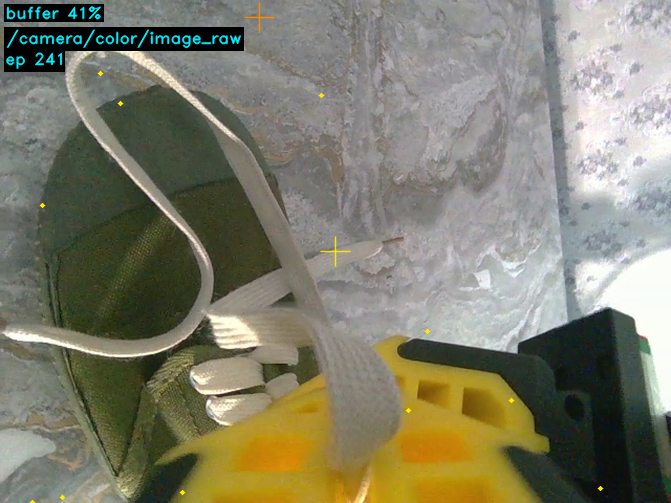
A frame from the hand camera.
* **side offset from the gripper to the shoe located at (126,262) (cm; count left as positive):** +7.2
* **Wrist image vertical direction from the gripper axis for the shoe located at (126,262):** up
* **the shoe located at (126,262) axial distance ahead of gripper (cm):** 5.0
